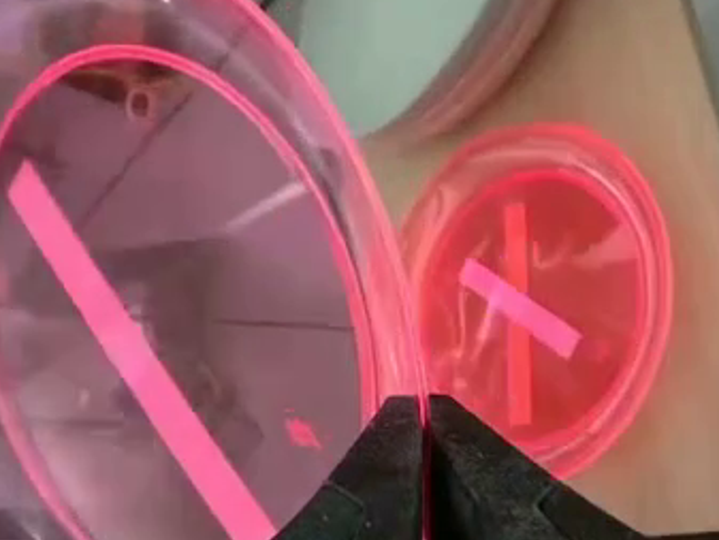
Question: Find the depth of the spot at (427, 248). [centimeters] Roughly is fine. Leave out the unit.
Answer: 36

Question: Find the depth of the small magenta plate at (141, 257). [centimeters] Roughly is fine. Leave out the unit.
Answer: 17

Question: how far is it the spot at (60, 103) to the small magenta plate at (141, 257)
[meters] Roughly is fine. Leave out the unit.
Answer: 0.04

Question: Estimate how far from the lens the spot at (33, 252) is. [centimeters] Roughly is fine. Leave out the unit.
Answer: 18

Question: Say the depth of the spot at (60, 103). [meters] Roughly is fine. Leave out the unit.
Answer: 0.17

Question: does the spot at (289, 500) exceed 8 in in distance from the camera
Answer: No.

